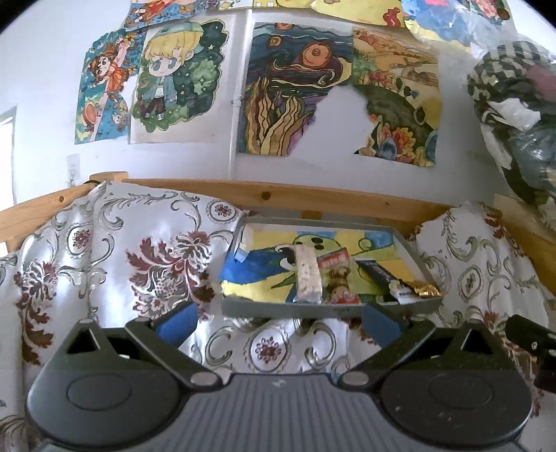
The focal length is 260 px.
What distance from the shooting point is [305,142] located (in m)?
0.60

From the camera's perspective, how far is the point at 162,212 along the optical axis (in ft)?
1.40

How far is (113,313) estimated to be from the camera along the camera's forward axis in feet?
0.90

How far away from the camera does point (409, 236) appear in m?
0.57

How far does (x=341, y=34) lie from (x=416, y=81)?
0.24m

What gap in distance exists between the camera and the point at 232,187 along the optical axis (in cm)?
57.0

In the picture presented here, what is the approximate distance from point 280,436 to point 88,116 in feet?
2.95

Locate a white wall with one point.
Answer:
[41, 70]

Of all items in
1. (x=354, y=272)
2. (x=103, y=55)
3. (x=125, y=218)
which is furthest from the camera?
(x=103, y=55)

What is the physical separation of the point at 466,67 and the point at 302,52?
512 millimetres

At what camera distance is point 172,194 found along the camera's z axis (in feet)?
1.53

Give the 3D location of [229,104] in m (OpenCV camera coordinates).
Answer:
(-0.126, -0.337, 0.567)

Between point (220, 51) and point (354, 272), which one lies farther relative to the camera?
point (220, 51)

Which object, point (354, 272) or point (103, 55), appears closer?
point (354, 272)

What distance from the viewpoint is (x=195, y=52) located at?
518 mm

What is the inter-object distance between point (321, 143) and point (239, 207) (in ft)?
0.83

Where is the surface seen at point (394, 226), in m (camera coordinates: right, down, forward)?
(0.279, -0.035, 0.585)

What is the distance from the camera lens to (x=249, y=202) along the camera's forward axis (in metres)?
0.58

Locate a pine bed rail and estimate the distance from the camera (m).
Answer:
(271, 196), 0.577 m
